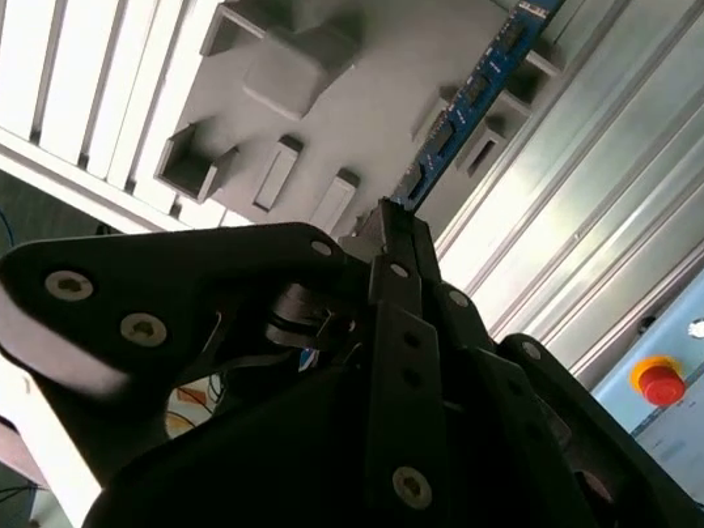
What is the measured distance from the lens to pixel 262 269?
10.2 cm

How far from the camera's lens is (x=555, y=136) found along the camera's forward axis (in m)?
0.350

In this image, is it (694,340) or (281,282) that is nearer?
(281,282)

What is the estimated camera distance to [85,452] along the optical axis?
0.221 feet

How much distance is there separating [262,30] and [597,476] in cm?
28.8

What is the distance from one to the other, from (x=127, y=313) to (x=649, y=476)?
9.7 cm

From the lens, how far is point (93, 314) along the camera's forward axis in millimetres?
74

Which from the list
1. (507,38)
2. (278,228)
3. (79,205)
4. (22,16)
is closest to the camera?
(278,228)

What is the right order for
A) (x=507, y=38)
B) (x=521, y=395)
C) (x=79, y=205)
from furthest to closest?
(x=79, y=205) > (x=507, y=38) > (x=521, y=395)

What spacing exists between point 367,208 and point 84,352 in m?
0.325

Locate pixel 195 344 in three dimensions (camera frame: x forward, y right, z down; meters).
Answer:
(0.080, -0.024, 0.012)

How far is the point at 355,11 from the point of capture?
32.5cm

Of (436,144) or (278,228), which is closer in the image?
(278,228)

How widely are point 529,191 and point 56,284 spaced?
34.5cm

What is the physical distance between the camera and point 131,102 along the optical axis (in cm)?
38.1

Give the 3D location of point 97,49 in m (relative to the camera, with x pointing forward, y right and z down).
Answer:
(0.365, -0.178, -0.150)

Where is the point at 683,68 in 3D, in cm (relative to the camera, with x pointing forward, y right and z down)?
(31.9, 20.8, -12.2)

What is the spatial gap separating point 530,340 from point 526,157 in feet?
0.851

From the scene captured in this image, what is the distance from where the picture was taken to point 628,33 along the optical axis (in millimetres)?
315

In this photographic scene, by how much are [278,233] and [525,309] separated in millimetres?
345

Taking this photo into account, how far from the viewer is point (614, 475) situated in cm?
9.8

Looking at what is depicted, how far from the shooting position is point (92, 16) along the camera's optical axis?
35.5cm

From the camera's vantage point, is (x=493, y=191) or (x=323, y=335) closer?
(x=323, y=335)
